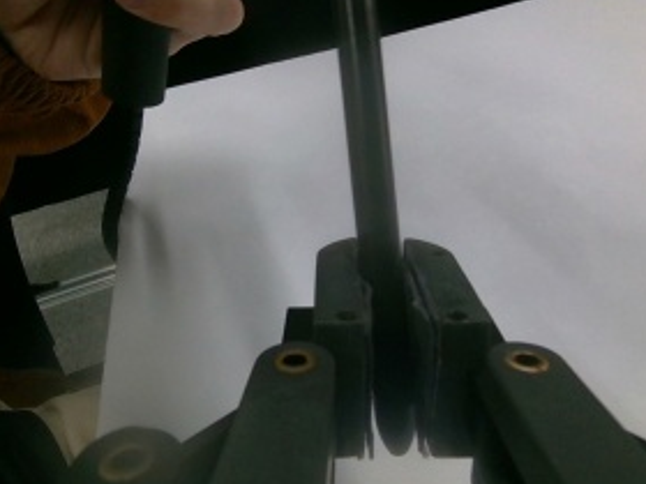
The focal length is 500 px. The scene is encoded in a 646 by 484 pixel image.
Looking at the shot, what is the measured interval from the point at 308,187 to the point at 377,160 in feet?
0.752

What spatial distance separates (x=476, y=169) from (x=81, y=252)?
4.639 ft

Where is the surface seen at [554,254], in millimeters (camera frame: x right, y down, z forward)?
(109, 6, 232)

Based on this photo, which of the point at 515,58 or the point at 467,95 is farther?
the point at 515,58

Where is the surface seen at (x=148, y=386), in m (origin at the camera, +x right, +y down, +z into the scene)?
(-0.074, 0.062, 0.215)

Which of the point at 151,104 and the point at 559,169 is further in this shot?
the point at 559,169

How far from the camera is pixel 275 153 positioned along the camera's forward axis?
1.161ft

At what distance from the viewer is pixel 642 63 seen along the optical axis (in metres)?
0.361

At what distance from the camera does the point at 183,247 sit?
288 mm

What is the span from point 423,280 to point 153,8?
5.60 inches

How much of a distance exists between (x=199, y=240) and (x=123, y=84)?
116 millimetres

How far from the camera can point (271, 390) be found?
0.061 m

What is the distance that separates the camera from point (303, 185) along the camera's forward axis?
1.033 feet

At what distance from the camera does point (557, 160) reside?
0.947ft

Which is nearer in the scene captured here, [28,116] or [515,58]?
[28,116]

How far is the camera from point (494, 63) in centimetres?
40.5

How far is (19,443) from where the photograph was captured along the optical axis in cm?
30.3

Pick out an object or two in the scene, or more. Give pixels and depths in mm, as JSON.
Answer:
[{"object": "black handle", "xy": [367, 148], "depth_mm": 85}]
